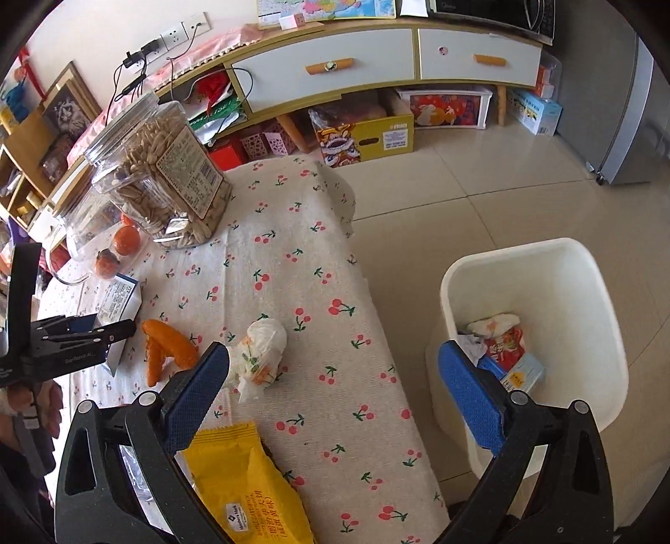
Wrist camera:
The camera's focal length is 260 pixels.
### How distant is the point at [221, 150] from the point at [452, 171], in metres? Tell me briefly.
Going straight from the point at [452, 171] to the point at [221, 150] covers 0.717 metres.

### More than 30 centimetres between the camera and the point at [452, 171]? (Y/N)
Y

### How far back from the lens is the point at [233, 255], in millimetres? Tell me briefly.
The point at [233, 255] is at a depth of 215 millimetres.

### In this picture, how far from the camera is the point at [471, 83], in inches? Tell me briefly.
Relative to the camera, the point at [471, 83] sits at a depth of 23.8 inches.

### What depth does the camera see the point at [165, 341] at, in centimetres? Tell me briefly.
The estimated depth of the point at [165, 341] from the camera is 17.0 centimetres.

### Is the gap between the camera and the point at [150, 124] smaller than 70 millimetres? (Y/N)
N

